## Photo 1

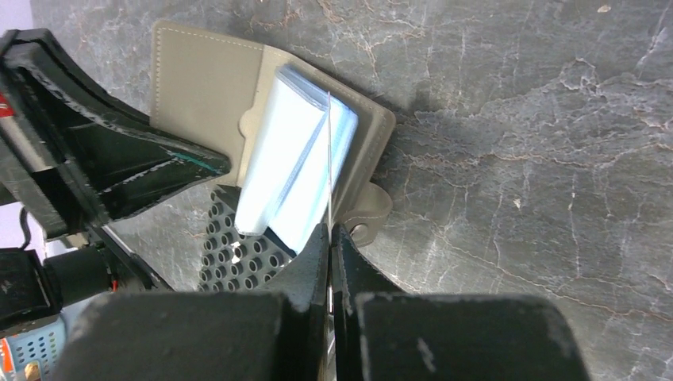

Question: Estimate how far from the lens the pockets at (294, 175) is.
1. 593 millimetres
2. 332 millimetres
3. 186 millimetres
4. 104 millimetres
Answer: 3

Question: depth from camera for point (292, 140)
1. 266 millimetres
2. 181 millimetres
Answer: 2

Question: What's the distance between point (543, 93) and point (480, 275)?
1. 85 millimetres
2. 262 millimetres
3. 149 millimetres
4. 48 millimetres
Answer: 1

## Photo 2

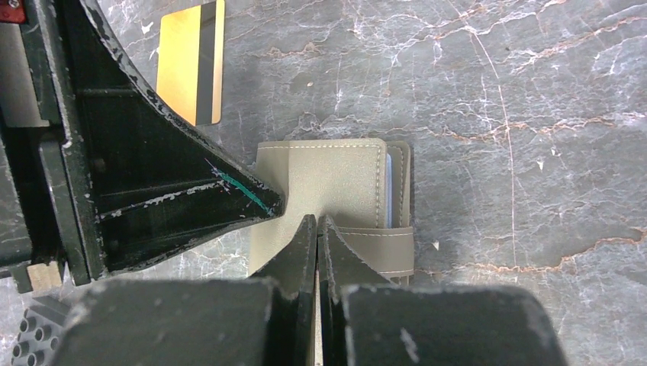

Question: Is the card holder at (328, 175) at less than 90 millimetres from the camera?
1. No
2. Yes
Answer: 1

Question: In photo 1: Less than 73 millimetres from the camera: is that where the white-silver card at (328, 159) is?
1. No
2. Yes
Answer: 1

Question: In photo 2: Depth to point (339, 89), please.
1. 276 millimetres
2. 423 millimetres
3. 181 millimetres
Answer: 3

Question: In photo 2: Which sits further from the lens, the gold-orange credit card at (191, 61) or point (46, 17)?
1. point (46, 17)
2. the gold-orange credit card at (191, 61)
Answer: 2

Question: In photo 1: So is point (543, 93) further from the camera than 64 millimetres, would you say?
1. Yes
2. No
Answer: 1

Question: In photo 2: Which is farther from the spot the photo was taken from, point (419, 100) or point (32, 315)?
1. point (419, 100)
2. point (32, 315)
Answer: 2

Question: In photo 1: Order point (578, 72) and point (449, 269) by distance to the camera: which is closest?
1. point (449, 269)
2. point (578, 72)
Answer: 2

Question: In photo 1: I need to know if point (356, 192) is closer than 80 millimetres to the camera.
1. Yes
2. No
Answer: 2

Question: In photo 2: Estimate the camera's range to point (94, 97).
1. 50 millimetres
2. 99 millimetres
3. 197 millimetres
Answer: 2

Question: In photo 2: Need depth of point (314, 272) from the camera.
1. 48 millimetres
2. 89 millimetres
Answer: 2

